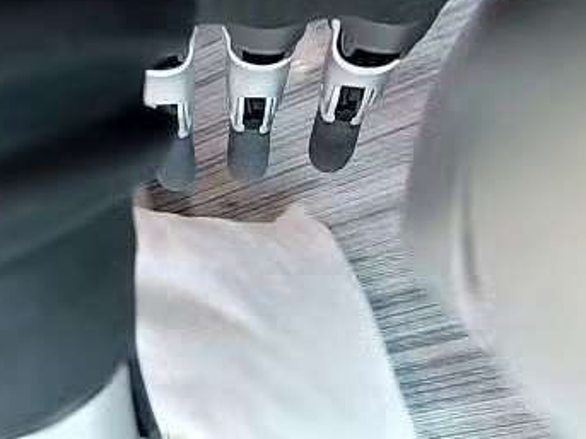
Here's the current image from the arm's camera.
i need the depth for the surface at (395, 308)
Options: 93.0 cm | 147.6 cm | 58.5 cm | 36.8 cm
58.5 cm
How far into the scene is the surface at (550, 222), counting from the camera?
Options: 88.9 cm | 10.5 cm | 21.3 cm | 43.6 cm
10.5 cm
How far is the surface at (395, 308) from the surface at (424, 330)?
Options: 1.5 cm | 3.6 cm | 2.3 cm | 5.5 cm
3.6 cm
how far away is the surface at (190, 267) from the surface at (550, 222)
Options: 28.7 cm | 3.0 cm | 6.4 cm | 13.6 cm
28.7 cm
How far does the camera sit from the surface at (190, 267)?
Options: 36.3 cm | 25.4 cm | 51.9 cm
36.3 cm
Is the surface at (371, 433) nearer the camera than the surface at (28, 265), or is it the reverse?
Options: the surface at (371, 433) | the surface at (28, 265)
the surface at (28, 265)
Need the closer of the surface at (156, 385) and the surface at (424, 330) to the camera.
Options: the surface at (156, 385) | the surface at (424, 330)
the surface at (156, 385)
